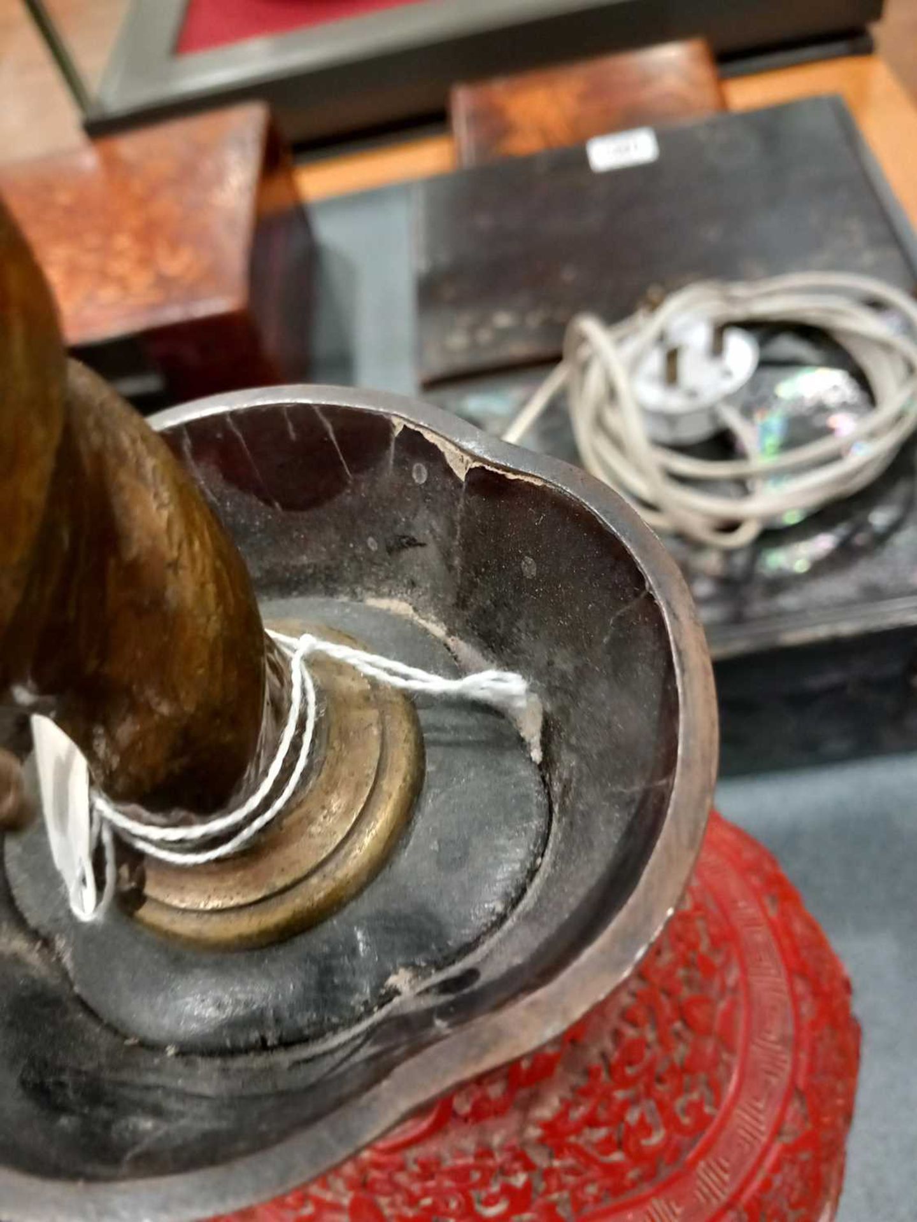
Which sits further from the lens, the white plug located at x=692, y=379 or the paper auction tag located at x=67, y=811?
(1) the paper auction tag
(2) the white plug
2
